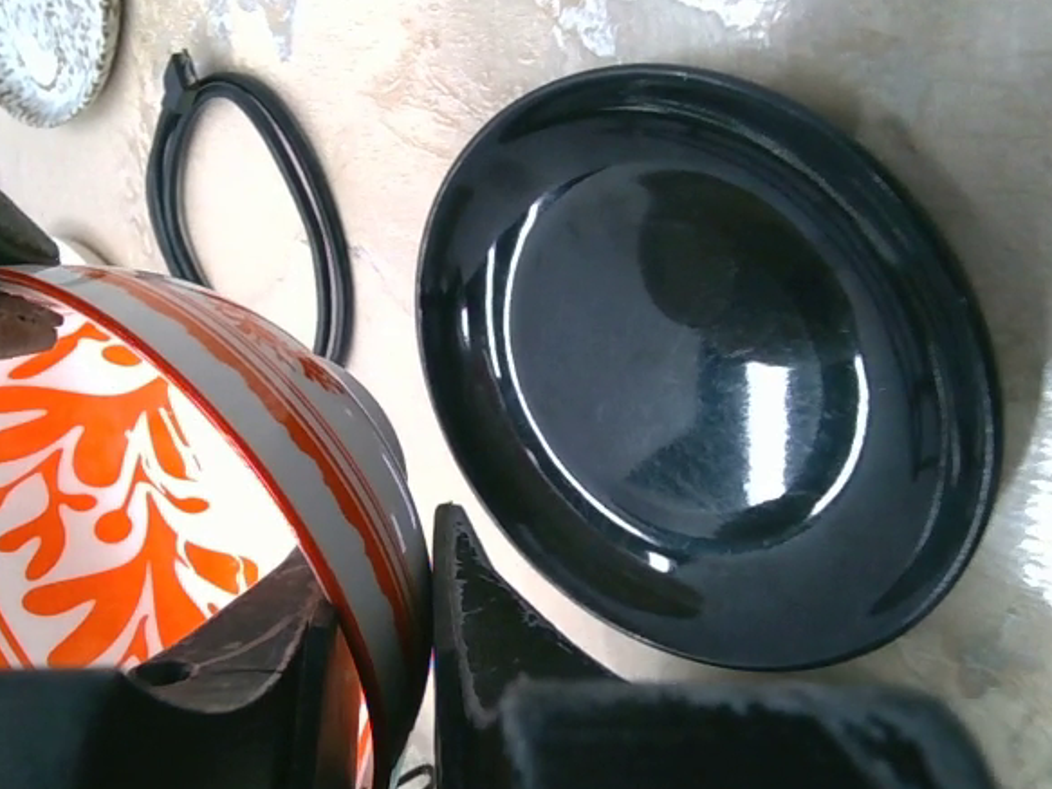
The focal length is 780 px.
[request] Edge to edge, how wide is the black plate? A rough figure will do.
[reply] about 14 cm
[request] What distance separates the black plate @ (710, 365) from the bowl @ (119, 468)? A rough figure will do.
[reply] about 14 cm
